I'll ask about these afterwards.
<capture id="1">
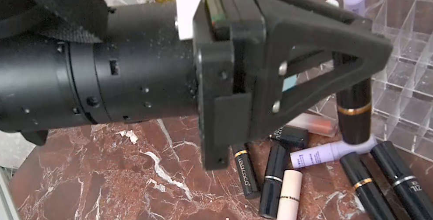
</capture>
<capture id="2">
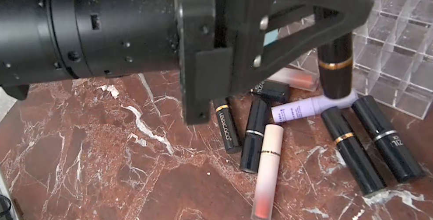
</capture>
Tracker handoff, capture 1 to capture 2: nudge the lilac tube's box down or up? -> Up.
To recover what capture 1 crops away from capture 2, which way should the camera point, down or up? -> Down.
